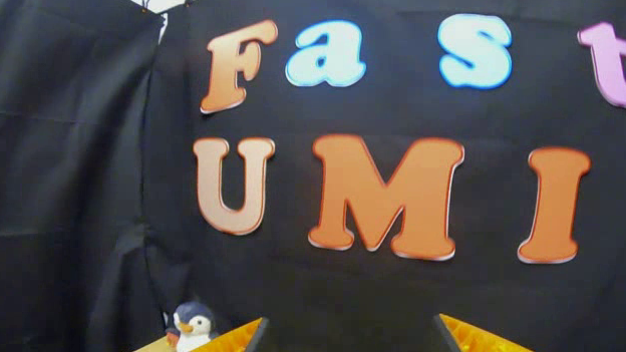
The picture puts the toy penguin seen at column 194, row 328 at a depth of 64.8 cm.
Between the spot at column 219, row 104 and the toy penguin seen at column 194, row 328, the distance is 75.7 cm.
The z-distance from the camera to the spot at column 364, row 7 is 84.5 cm.
The spot at column 458, row 218 and the spot at column 543, row 14 sit about 69.3 cm from each other.
